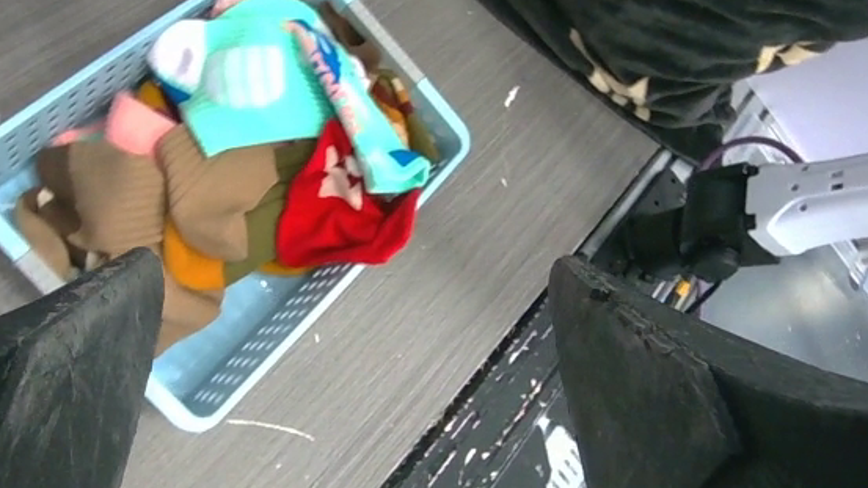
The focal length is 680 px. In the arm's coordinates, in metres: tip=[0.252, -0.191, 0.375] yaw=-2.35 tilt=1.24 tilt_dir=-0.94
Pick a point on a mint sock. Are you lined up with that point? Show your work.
Mint sock: pixel (394, 167)
Going straight down, the gripper lands at: (140, 359)
Error right in the picture: about 0.139 m
Error up in the picture: about 0.122 m
Picture right, in the arm's axes = (cos(yaw), sin(yaw)) = (cos(-2.35), sin(-2.35)) = (-0.703, -0.711)
Picture up, in the arm's axes = (-sin(yaw), cos(yaw)) = (0.711, -0.703)
Move = error right * picture right + error up * picture up = 0.139 * (-0.703, -0.711) + 0.122 * (0.711, -0.703) = (-0.011, -0.185) m
New position = tip + move = (0.252, -0.191) + (-0.011, -0.185) = (0.241, -0.376) m
Distance to move = sqrt((-0.011)^2 + (-0.185)^2) = 0.185 m
Lined up (within 0.02 m)? 0.185 >= 0.02, so no
